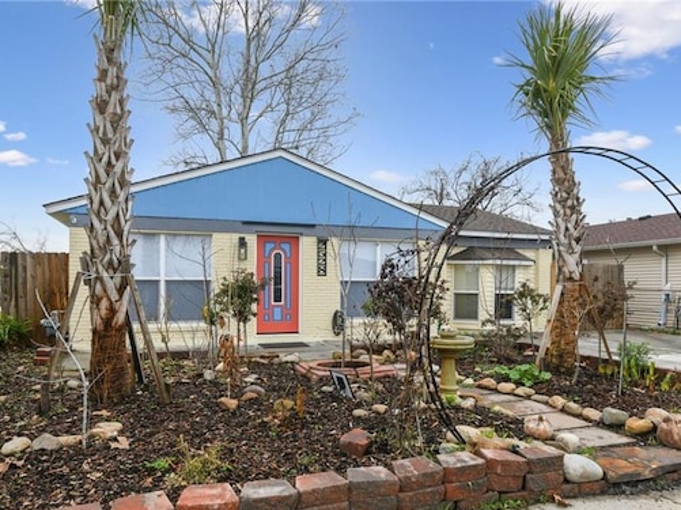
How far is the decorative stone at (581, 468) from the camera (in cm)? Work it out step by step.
Opposite edges: (563, 469), (602, 469)
True span ≈ 25.9 cm
Span in the image = 602 − 563 = 39 px
Focal length ≈ 490 px
Depth = focal length × true span ÷ span in the image = 490 × 25.9 ÷ 39 = 325.4 cm
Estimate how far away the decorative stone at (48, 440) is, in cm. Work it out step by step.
Opposite edges: (31, 444), (61, 444)
True span ≈ 20.9 cm
Span in the image = 61 − 31 = 30 px
Depth = focal length × true span ÷ span in the image = 490 × 20.9 ÷ 30 = 341.4 cm
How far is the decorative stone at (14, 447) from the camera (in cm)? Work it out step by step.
Opposite edges: (0, 452), (30, 439)
True span ≈ 22.0 cm
Span in the image = √((30 − 0)² + (452 − 439)²) = 33 px
Depth = focal length × true span ÷ span in the image = 490 × 22.0 ÷ 33 = 326.7 cm
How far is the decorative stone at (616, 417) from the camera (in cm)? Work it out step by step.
Opposite edges: (601, 411), (629, 417)
True span ≈ 25.5 cm
Span in the image = √((629 − 601)² + (417 − 411)²) = 29 px
Depth = focal length × true span ÷ span in the image = 490 × 25.5 ÷ 29 = 430.9 cm
